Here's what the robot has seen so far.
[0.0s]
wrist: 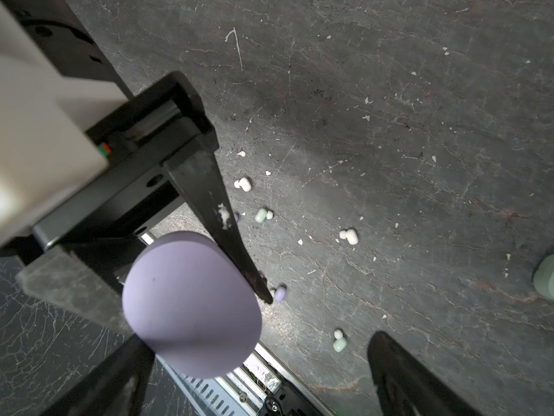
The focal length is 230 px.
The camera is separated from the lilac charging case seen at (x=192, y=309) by 9 cm.
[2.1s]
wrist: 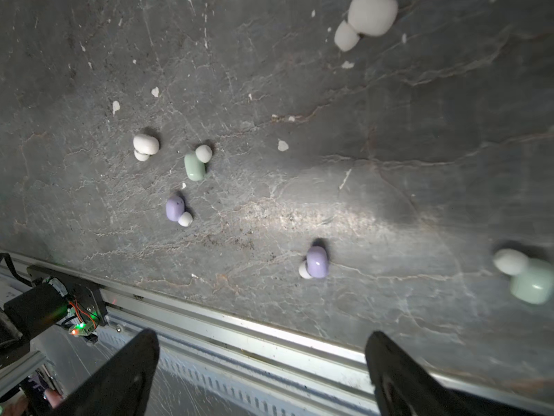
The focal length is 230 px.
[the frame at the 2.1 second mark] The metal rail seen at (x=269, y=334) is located 15 cm from the end effector's fingertips.
